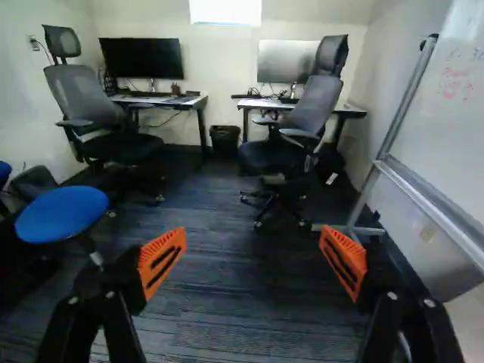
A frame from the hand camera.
Q: Can the hand, opened 0.57 metres, get around the bin at (224, 141)?
1. Yes
2. No
A: 1
Q: depth from camera for the bin at (224, 141)
1. 2.25 metres
2. 1.14 metres
A: 1
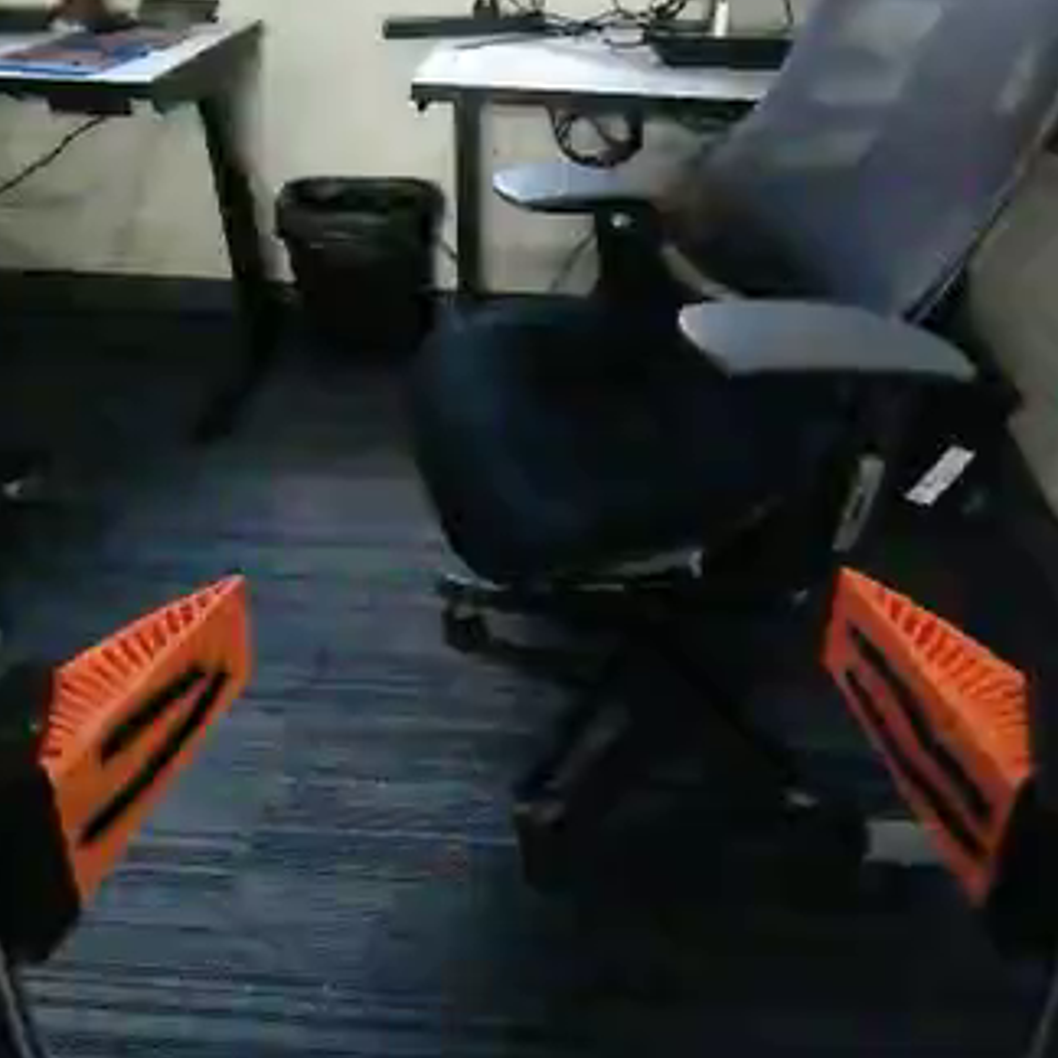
Q: Can the hand, opened 0.2 metres, get around the waste bin at (364, 259)?
1. Yes
2. No
A: 2
Q: depth from camera for the waste bin at (364, 259)
1. 1.07 metres
2. 1.80 metres
3. 3.04 metres
A: 2
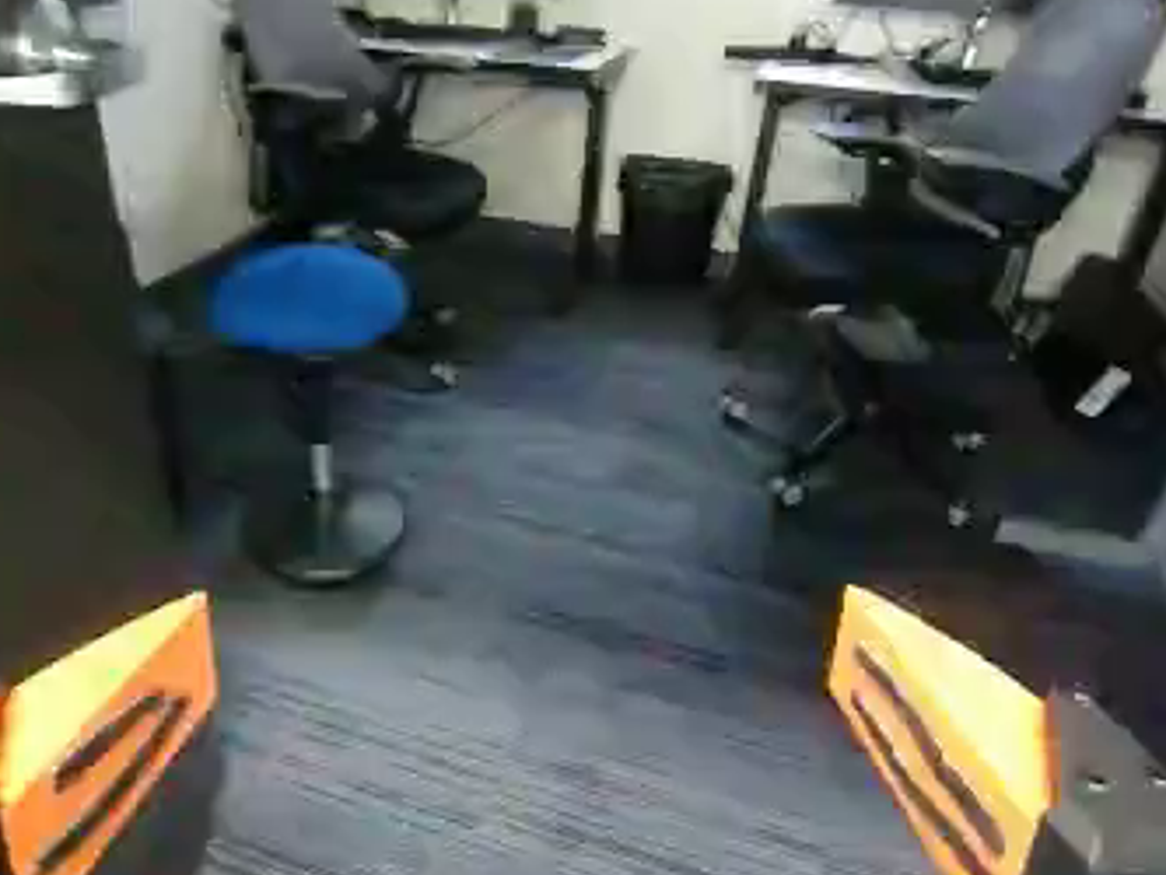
Q: depth from camera for the chair at (299, 22)
1. 2.93 metres
2. 2.02 metres
A: 2
